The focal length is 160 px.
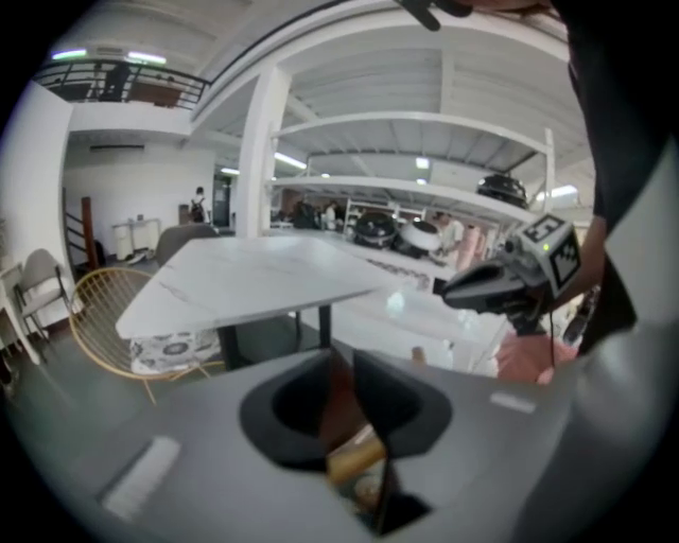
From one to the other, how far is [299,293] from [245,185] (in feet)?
4.224

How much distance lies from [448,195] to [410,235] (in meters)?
0.311

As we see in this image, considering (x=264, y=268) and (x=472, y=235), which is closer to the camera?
(x=264, y=268)

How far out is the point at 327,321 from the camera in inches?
22.96

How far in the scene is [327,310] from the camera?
56.8 centimetres

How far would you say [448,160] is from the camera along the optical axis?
0.968 m

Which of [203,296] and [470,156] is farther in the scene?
[470,156]

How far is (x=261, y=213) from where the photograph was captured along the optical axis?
125.7 cm

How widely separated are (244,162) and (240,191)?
0.248m

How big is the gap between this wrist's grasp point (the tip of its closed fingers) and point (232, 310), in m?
0.248

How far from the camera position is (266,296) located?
31.4 centimetres

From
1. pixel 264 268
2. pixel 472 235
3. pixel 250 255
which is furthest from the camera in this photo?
pixel 472 235

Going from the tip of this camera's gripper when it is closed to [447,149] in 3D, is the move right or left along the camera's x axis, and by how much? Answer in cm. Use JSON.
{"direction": "right", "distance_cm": 74.8}

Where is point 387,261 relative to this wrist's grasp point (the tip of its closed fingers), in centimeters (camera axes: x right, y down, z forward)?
(26.8, -11.5, 78.4)

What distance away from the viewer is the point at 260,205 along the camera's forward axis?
1.227 metres

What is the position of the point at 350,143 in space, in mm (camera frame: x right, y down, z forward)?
(90, -1066, 1109)

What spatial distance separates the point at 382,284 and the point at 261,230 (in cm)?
125.2

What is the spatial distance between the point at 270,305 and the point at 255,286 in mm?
87

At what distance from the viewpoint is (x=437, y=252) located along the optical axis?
920mm

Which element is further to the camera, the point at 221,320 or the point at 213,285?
the point at 213,285

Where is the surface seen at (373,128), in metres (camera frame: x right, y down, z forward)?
(0.218, -0.917, 0.803)

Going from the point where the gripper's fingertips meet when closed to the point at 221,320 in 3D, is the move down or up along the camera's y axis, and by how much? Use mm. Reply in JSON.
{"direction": "down", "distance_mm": 30}

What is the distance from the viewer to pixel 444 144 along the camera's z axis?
2.575 ft

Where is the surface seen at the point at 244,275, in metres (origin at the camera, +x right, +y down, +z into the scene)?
(-0.249, 0.008, 0.382)

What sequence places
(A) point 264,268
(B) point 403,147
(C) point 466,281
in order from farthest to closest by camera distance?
(B) point 403,147 → (A) point 264,268 → (C) point 466,281

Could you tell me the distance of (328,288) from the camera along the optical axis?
15.22 inches

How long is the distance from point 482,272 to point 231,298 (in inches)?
17.04
